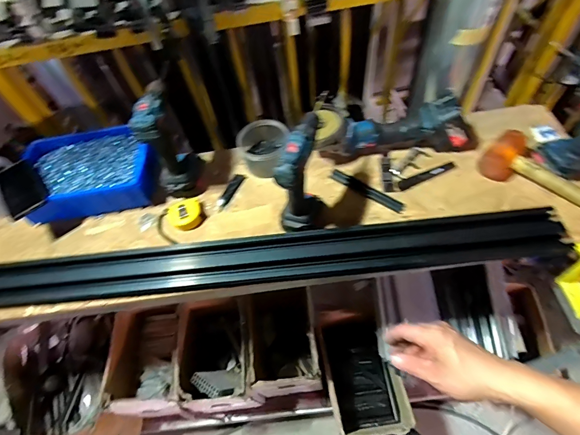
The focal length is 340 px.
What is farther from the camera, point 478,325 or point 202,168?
point 478,325

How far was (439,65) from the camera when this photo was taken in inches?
30.65

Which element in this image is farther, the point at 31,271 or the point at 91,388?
the point at 91,388

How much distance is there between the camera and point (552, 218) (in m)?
0.661

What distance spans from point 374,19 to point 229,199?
139.0 centimetres

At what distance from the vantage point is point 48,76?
0.899 metres

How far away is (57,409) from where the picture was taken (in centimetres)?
109.0

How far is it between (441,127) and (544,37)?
0.680 metres

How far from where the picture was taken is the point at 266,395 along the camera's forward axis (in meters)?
1.164

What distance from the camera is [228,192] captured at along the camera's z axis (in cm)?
76.9

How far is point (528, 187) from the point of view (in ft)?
2.305

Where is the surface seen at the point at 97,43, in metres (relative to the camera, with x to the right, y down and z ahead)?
(-0.458, -0.415, 0.813)

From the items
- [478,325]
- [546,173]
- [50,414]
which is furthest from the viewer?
[50,414]

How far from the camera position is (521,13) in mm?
1118

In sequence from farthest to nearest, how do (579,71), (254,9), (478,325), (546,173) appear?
(478,325) → (254,9) → (546,173) → (579,71)

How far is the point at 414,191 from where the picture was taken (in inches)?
28.74

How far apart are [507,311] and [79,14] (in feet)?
4.346

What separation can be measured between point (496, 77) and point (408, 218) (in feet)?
5.375

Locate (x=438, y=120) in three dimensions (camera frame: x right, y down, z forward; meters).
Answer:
(0.307, -0.200, 0.705)

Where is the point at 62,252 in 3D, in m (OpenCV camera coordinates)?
(-0.491, 0.076, 0.736)

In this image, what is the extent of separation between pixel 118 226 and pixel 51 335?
0.689 meters

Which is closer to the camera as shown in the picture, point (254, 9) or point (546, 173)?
point (546, 173)

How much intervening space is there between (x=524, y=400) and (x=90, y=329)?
1281mm
